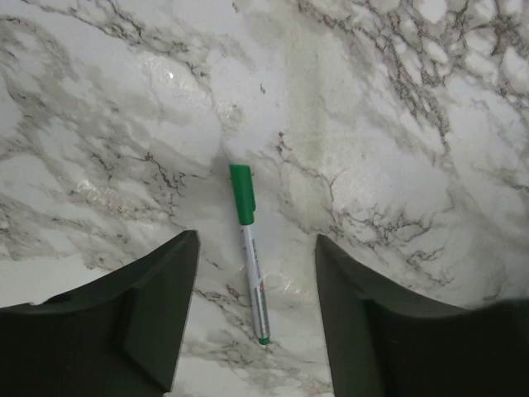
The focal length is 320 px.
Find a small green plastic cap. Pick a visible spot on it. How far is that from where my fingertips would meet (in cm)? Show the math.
Where the fingertips would meet: at (252, 243), depth ≈ 14.9 cm
Small green plastic cap: at (241, 173), depth ≈ 22.1 cm
Ahead = object depth - fingertip depth = 22.1 - 14.9 = 7.2 cm
Right of the fingertips ≈ -1.1 cm
Down from the fingertips ≈ -3.9 cm
Straight-line distance = √(ahead² + right² + down²) = √(7.2² + (-1.1)² + (-3.9)²) = 8.3 cm
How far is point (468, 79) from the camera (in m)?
0.249
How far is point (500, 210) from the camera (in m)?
0.276
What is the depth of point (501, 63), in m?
0.251
